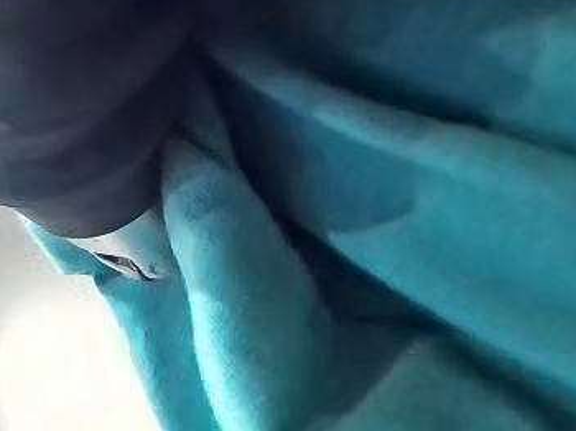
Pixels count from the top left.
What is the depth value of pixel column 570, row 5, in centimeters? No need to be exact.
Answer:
~7 cm
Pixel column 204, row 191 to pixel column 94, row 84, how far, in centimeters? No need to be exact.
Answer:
~2 cm
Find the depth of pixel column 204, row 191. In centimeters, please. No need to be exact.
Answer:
~7 cm
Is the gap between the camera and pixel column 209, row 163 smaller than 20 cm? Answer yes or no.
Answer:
yes
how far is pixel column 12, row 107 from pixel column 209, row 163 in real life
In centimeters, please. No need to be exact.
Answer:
~3 cm
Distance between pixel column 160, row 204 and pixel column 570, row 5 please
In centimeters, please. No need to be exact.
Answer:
~6 cm
